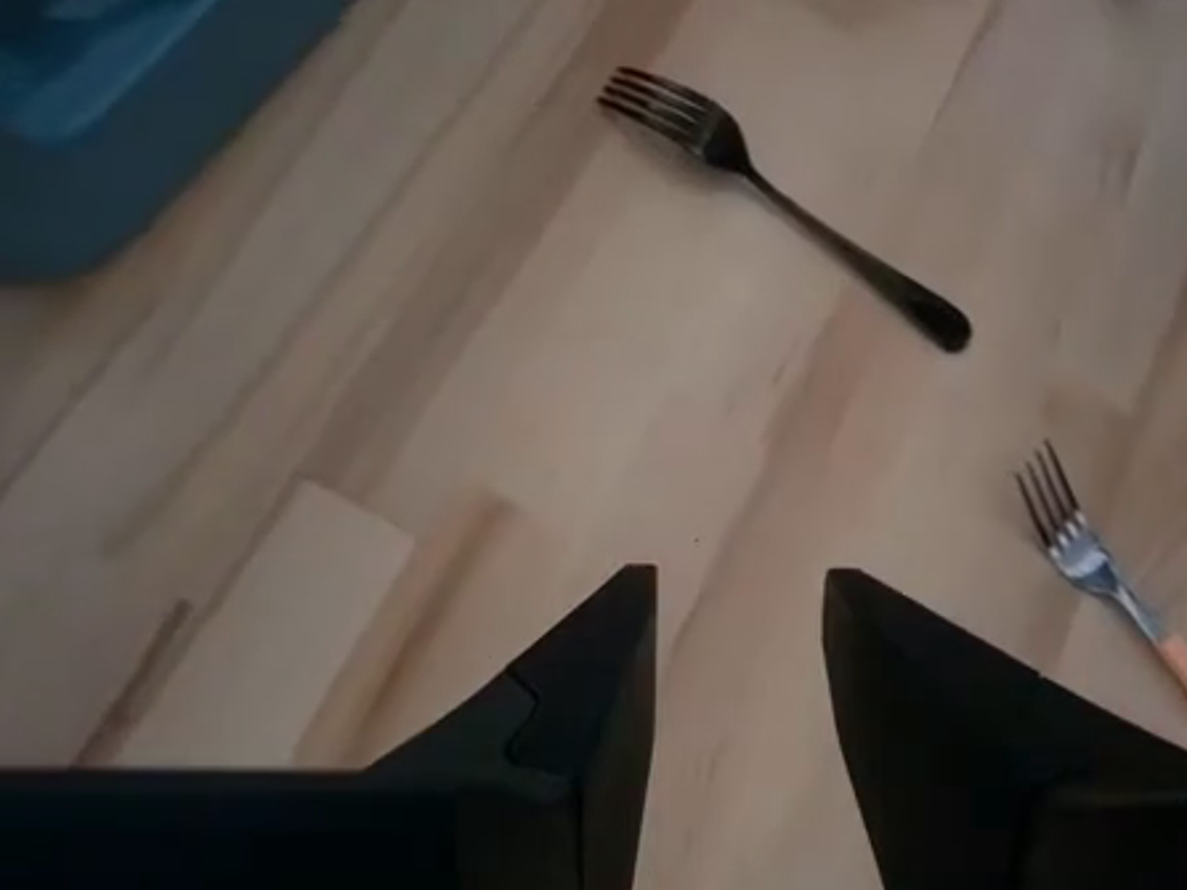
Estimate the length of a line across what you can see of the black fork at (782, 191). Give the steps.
Real size ≈ 16.9 cm
Edge pixels: (617, 74), (970, 325)
Apparent size = √((970 − 617)² + (325 − 74)²) = 433 px
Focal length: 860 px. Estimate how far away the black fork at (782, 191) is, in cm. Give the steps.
Depth = focal length × real size ÷ apparent size = 860 × 16.9 ÷ 433 = 33.6 cm
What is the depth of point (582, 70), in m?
0.328
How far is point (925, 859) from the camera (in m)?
0.076
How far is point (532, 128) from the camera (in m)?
0.318
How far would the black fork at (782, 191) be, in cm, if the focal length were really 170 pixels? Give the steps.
Depth = focal length × real size ÷ apparent size = 170 × 16.9 ÷ 433 = 6.6 cm
